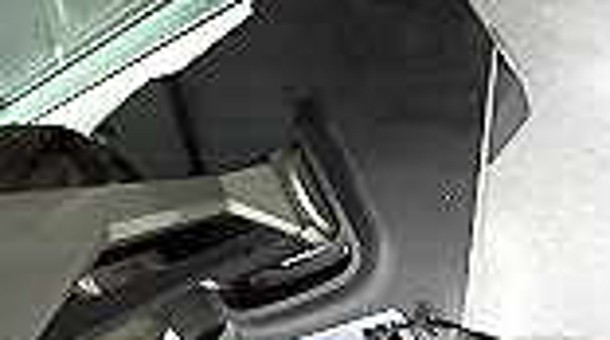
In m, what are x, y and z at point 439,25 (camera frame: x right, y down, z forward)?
(0.146, -0.157, 0.389)

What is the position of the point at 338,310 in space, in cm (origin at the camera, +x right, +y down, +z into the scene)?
(3.9, 16.4, 41.0)

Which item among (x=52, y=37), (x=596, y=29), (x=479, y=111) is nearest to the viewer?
(x=479, y=111)

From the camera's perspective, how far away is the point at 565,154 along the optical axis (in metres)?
0.601

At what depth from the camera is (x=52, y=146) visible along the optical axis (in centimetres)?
33.8

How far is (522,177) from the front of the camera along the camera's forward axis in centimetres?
62.4

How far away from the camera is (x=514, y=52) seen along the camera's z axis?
62.8cm

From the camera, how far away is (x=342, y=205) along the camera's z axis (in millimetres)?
412

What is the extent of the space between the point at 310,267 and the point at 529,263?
0.422 m

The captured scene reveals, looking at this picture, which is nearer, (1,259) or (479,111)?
(1,259)

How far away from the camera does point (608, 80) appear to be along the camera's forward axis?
57.9 centimetres

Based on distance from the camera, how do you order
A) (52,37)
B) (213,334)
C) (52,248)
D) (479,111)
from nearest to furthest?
(213,334), (52,248), (479,111), (52,37)

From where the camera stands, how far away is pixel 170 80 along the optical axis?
574mm

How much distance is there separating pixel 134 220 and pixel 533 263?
0.651m

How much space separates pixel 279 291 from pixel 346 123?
0.222 metres

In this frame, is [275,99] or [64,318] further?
[275,99]

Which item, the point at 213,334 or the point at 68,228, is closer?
the point at 213,334

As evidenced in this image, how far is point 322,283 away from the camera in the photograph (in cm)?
40.9

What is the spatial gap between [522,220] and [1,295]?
2.287 ft

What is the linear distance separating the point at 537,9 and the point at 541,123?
0.632ft

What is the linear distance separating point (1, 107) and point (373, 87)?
1.295 meters

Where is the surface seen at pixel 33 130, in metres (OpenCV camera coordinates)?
(-0.257, -0.037, 0.329)

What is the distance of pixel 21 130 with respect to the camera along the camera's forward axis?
322 millimetres
